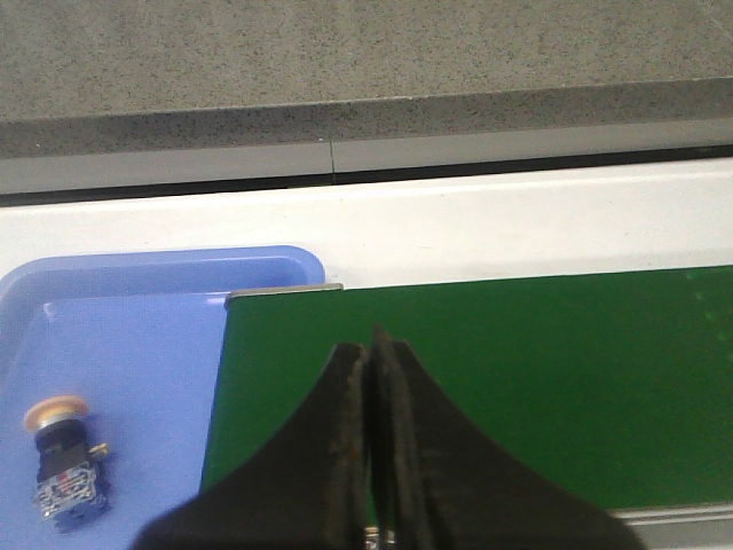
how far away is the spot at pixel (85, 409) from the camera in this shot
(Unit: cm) approx. 38.1 centimetres
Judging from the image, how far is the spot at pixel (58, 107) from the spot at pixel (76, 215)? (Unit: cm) approx. 10.3 centimetres
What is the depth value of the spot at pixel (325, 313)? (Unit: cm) approx. 36.3 centimetres
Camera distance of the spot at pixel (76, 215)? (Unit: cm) approx. 54.0 centimetres
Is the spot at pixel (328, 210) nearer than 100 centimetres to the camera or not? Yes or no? yes
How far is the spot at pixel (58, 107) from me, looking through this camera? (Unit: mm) approx. 495 millimetres
